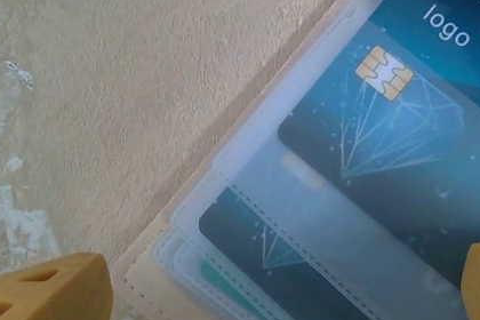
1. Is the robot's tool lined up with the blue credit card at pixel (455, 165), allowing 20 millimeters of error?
Nope.
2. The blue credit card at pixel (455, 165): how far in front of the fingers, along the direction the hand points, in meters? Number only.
0.016
